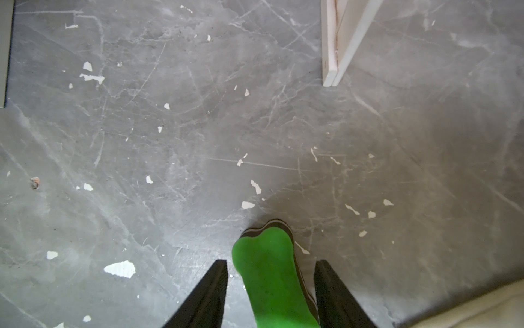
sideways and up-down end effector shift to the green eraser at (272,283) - 0.2 cm to the right, 2.1 cm down.
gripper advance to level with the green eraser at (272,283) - 0.7 cm.
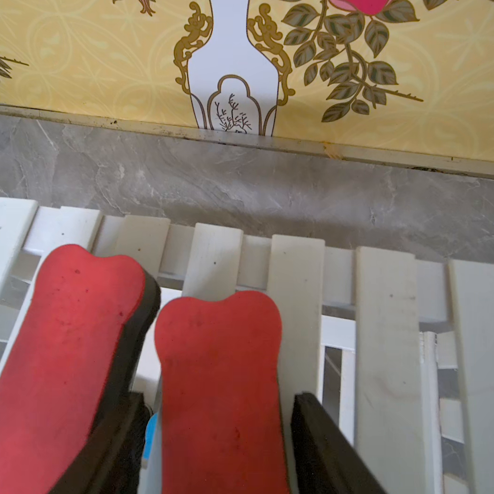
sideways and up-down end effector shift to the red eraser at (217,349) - 0.1 cm to the right, 1.8 cm up.
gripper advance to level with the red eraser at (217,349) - 0.5 cm.
